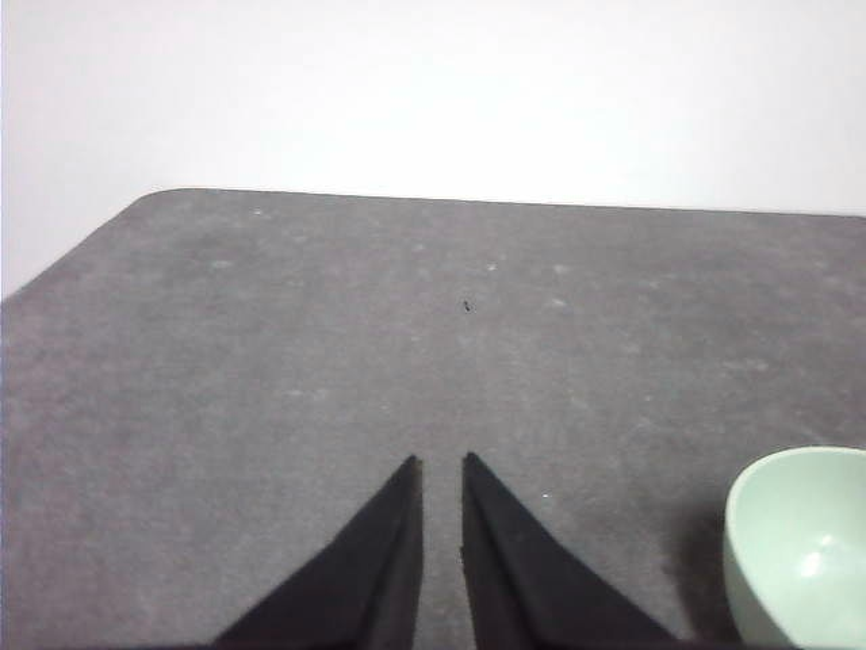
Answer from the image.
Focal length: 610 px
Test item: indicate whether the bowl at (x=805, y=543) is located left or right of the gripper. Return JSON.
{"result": "right"}
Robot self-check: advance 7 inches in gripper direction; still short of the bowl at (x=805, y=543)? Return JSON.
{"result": false}
